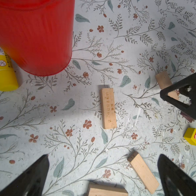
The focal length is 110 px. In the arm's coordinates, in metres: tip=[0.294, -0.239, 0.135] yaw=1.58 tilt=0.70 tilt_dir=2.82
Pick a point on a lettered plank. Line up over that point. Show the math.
Lettered plank: pixel (108, 108)
Going straight down, the gripper lands at: (84, 139)
Error right in the image ≈ 0.044 m
Error up in the image ≈ 0.055 m
Image right, in the arm's axes = (cos(yaw), sin(yaw)) = (cos(1.58), sin(1.58)) = (-0.009, 1.000)
Image up, in the arm's axes = (-sin(yaw), cos(yaw)) = (-1.000, -0.009)
Move = error right * image right + error up * image up = 0.044 * (-0.009, 1.000) + 0.055 * (-1.000, -0.009) = (-0.055, 0.044) m
New position = tip + move = (0.294, -0.239) + (-0.055, 0.044) = (0.239, -0.195) m
Length of the move = sqrt((-0.055)^2 + 0.044^2) = 0.070 m
Lined up already (within 0.02 m)? 0.070 >= 0.02, so no
